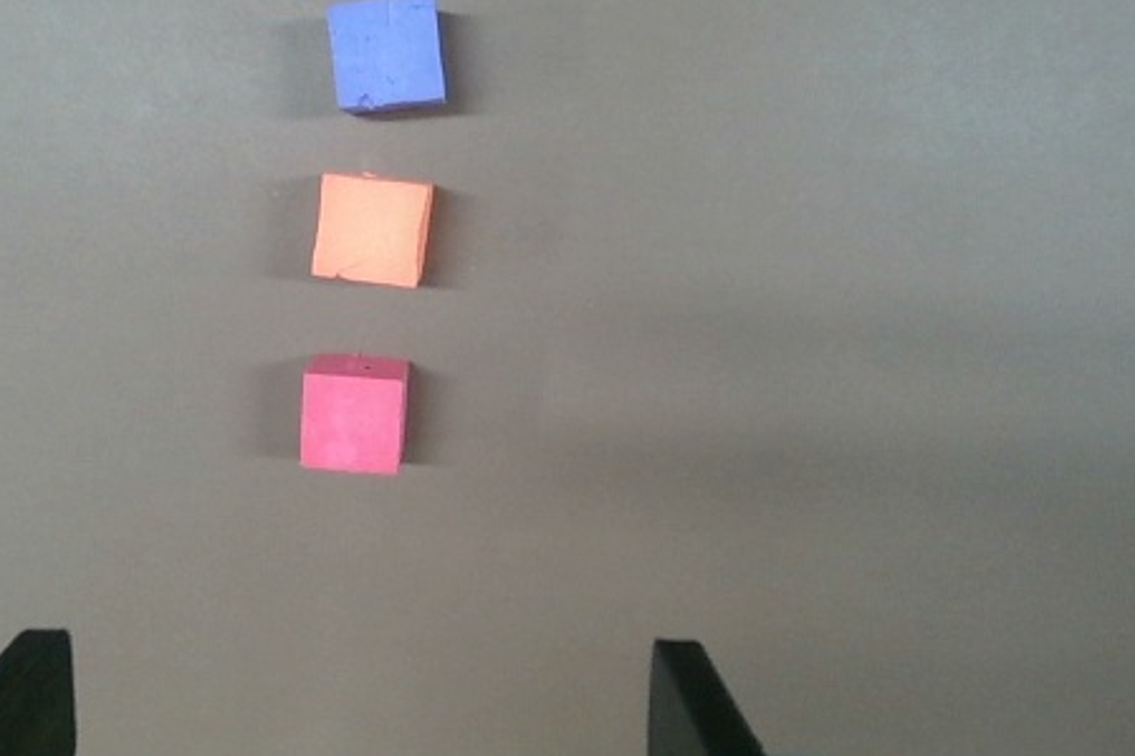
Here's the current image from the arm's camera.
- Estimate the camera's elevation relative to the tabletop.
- 62.8 centimeters.
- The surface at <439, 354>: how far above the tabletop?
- 0.0 centimeters.
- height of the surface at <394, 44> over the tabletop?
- 5.8 centimeters.
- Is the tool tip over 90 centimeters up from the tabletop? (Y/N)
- N.
